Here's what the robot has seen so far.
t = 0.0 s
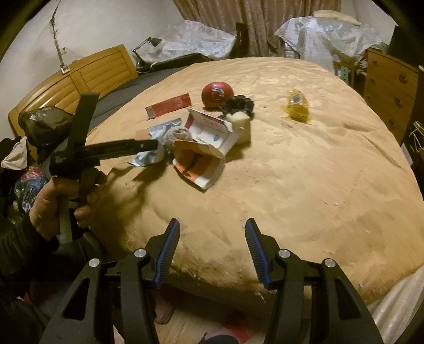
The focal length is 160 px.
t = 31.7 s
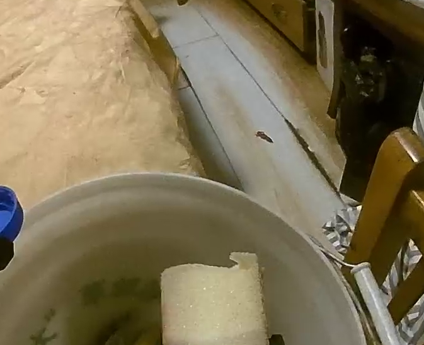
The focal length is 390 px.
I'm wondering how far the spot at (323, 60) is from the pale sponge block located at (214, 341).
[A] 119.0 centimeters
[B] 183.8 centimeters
[A]
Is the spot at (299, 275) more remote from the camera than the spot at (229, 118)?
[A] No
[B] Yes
[A]
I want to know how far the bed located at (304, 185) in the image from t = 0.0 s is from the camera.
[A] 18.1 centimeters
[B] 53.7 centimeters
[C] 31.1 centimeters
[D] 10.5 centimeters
[A]
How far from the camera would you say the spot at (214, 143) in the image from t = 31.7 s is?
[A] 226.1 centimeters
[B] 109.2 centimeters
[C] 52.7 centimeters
[B]
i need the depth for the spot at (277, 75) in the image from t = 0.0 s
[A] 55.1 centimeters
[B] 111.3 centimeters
[A]
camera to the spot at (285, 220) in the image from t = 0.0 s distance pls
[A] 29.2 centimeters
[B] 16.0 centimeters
[B]
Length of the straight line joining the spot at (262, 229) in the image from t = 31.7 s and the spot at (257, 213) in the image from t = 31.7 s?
1.0 centimeters
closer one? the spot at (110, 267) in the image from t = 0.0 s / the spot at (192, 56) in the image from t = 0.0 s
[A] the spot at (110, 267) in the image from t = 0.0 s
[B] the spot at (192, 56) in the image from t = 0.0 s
[A]
